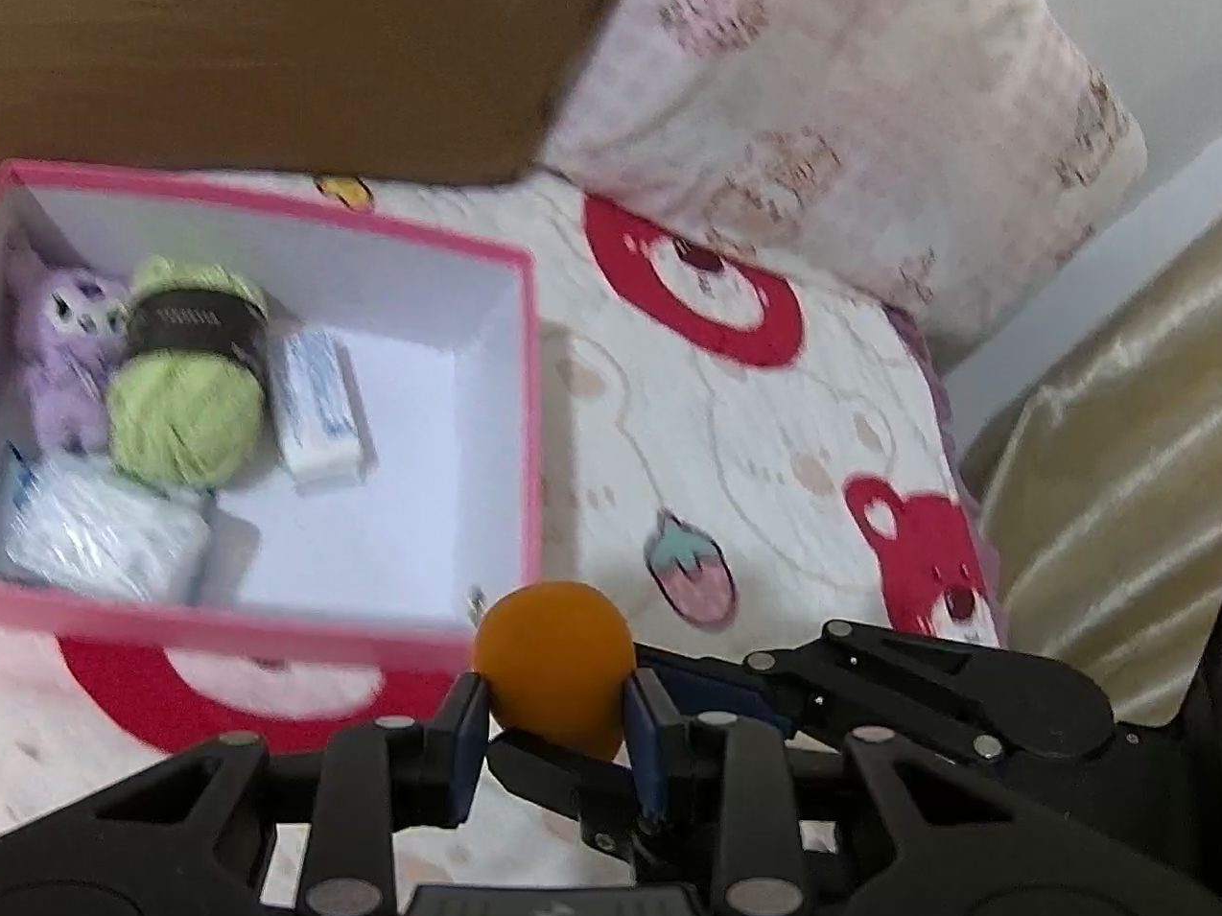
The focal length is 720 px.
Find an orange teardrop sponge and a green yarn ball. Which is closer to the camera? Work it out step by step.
Orange teardrop sponge: pixel (552, 667), depth ≈ 14.6 cm
Green yarn ball: pixel (183, 412), depth ≈ 29.9 cm
Compare the depths: 14.6 < 29.9
Closer: orange teardrop sponge
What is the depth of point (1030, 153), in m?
0.496
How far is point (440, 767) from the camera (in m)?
0.103
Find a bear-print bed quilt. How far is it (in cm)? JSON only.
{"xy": [735, 470], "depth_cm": 52.6}
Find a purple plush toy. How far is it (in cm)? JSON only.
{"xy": [63, 355], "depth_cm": 29.9}
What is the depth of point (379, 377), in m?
0.421
